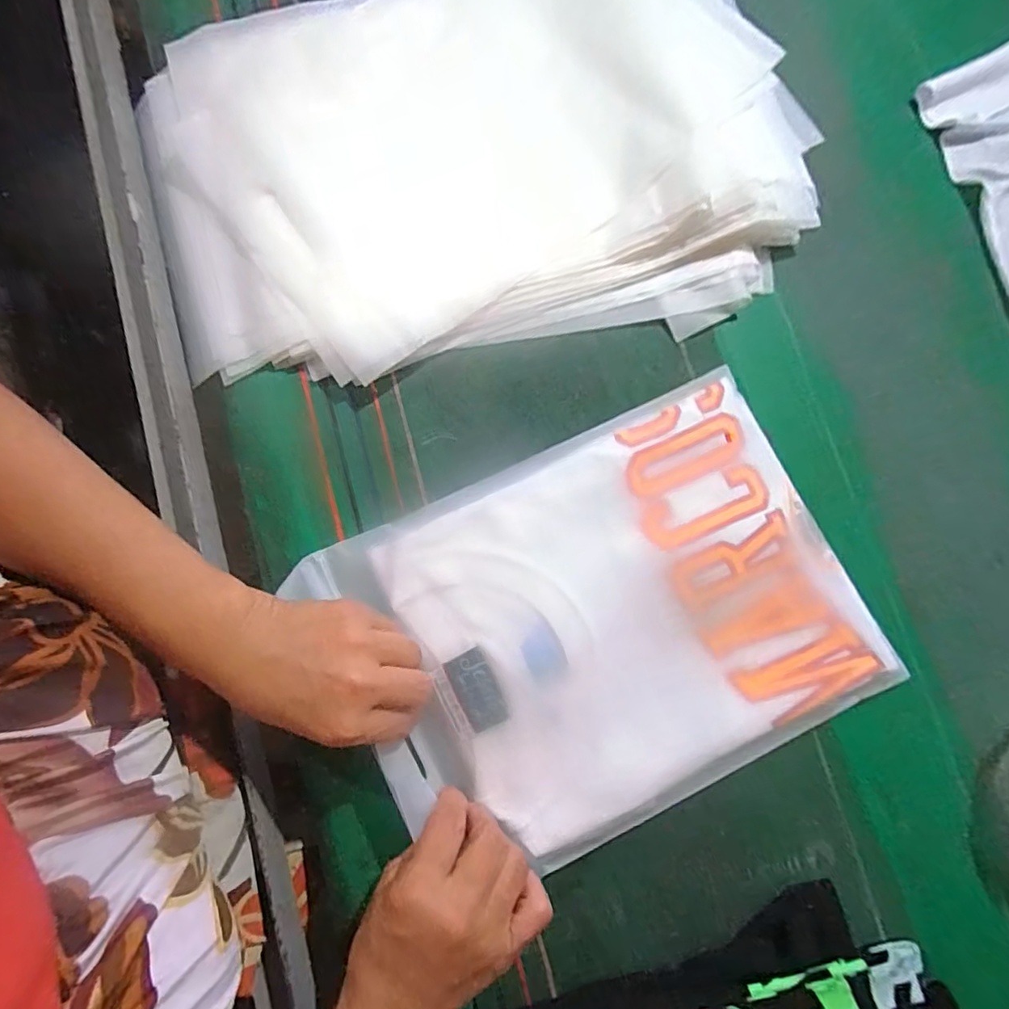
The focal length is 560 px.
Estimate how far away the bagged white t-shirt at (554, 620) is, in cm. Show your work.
Edge pixels: (377, 760), (818, 524)
Actual size ≈ 32.7 cm
Apparent size = √((818 − 377)² + (760 − 524)²) = 500 px
Depth = focal length × actual size ÷ apparent size = 560 × 32.7 ÷ 500 = 36.6 cm
